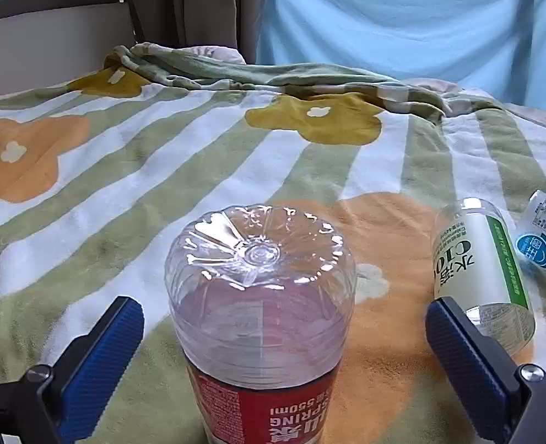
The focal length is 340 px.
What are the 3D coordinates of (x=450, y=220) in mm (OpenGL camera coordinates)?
(129, 0, -222)

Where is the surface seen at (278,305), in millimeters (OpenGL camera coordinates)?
(1, -22, -89)

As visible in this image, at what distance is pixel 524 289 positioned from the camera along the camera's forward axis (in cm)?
15.5

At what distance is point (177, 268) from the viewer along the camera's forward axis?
0.100 meters

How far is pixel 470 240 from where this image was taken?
0.631ft

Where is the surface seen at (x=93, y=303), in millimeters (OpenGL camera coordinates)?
(-140, -65, -233)

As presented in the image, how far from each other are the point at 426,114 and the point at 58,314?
636 millimetres

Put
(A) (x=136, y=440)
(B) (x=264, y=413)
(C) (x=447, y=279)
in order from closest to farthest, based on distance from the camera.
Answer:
(B) (x=264, y=413) < (A) (x=136, y=440) < (C) (x=447, y=279)

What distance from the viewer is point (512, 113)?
531 millimetres

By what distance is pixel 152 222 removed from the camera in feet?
1.088

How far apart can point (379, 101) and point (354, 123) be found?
0.358 ft

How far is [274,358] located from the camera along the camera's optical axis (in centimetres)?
8.9

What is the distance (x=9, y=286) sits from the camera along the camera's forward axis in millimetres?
234

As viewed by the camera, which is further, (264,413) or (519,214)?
(519,214)

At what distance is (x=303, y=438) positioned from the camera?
0.114 metres

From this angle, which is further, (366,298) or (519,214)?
(519,214)

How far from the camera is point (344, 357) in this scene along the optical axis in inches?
7.75

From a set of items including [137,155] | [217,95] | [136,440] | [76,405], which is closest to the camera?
[76,405]

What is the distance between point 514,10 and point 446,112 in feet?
2.274

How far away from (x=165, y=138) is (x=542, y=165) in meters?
0.584

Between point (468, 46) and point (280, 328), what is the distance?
118.3 centimetres

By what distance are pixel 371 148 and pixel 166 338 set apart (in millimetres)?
386

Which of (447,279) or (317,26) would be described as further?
(317,26)
